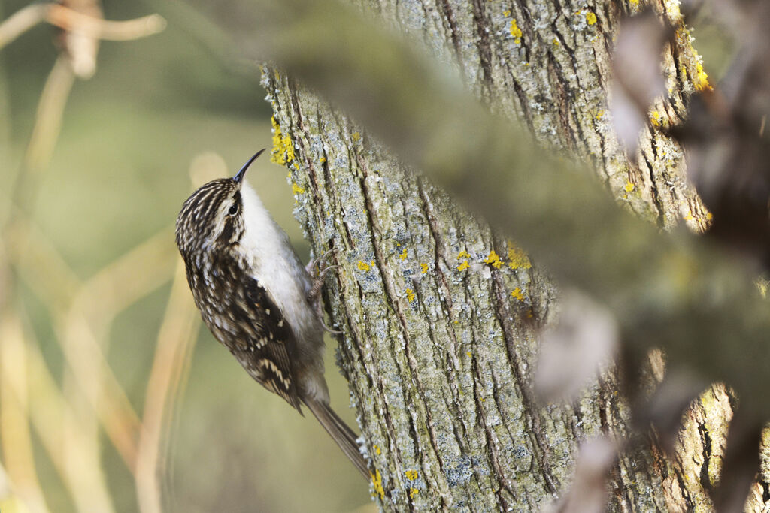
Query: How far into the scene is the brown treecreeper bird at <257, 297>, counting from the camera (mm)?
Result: 333
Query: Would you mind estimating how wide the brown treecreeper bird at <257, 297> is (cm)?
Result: 3.8
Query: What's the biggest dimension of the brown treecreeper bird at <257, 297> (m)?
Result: 0.115
